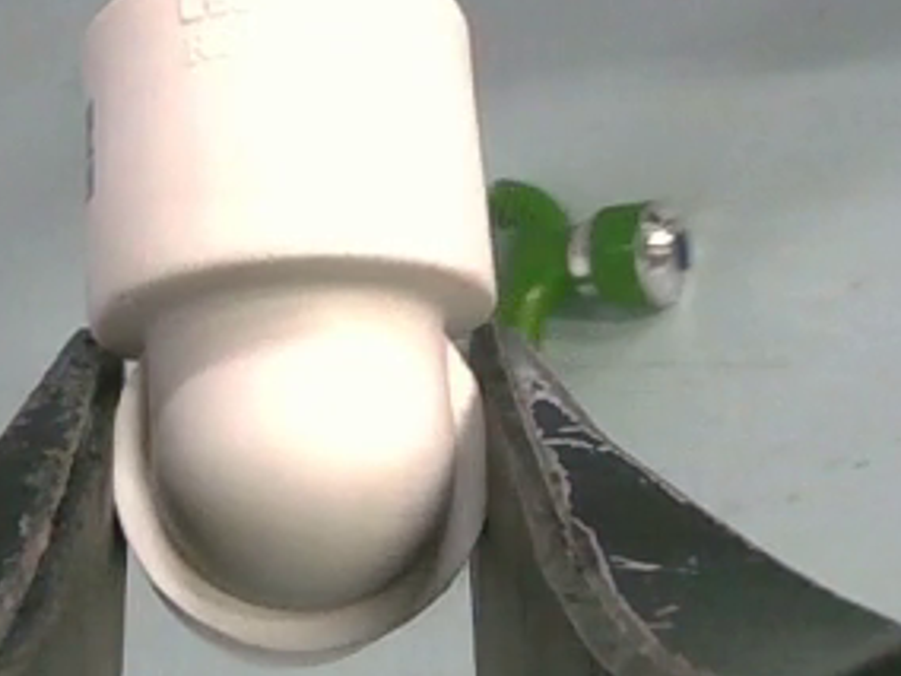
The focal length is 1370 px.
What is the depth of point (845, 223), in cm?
49.6
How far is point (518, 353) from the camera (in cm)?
13.0
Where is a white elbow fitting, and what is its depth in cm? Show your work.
Pixel: (283, 163)
Edge pixels: (90, 307), (490, 301)
Size in pixels = sqrt((490 - 90)^2 + (307 - 301)^2) = 400 px
True size ≈ 3.5 cm
Depth = focal length * true size / size in pixels = 1370 * 3.5 / 400 = 12.0 cm
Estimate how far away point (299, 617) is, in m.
0.113
